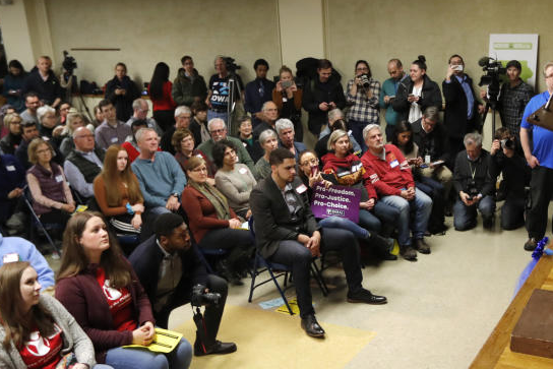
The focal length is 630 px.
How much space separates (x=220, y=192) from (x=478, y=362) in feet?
9.28

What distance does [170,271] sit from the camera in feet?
11.4

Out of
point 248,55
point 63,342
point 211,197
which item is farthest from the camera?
point 248,55

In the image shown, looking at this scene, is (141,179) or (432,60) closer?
(141,179)

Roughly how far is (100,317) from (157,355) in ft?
1.04

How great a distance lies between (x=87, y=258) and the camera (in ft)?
10.0

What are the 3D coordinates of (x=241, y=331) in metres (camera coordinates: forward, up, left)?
(4.19, -0.98, 0.23)

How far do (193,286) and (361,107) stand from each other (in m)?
5.31

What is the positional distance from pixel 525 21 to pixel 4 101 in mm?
8344

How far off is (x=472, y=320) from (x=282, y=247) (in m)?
1.39

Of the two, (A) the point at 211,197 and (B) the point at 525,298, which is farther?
(A) the point at 211,197

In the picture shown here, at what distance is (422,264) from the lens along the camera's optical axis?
5317mm

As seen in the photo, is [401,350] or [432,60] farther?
[432,60]

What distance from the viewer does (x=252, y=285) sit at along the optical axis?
4676 millimetres

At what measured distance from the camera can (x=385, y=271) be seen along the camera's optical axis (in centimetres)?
521

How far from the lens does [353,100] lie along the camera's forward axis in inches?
337

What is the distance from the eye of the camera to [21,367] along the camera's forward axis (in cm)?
263

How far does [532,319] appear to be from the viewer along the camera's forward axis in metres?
2.73

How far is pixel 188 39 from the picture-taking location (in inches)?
411

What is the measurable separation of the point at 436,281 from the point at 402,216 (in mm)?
748

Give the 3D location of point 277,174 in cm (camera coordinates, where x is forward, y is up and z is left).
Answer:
(441, 7, -1)

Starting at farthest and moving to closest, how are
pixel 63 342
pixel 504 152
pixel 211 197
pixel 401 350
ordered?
pixel 504 152 → pixel 211 197 → pixel 401 350 → pixel 63 342

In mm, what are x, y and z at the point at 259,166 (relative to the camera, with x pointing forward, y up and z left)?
(5625, 159, 139)
